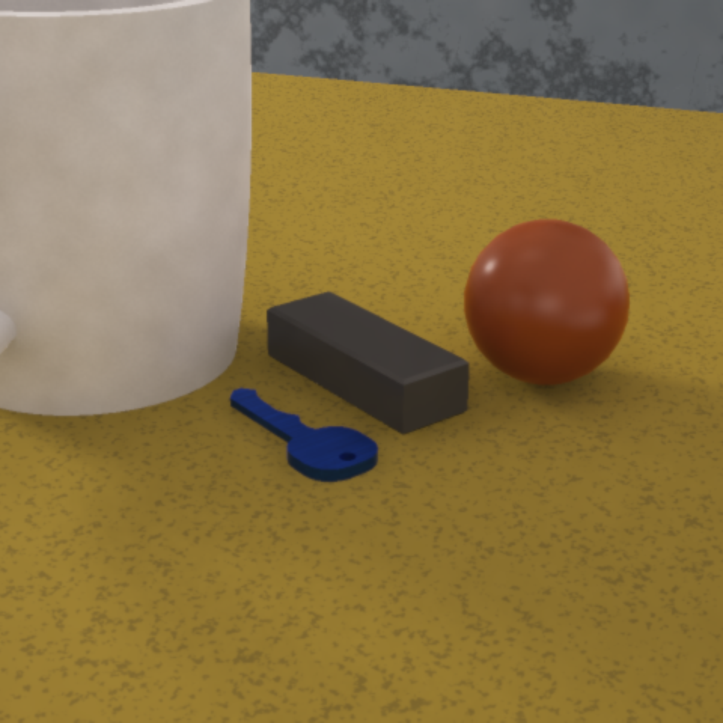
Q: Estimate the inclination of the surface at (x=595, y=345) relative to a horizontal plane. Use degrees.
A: 77
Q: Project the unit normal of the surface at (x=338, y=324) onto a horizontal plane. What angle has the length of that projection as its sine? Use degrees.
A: 0
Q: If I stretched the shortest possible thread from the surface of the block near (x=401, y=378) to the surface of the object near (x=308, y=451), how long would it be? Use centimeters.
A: 1.0
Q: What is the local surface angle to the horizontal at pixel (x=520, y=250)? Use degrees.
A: 36
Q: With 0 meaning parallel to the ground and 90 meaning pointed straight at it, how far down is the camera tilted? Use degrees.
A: 25
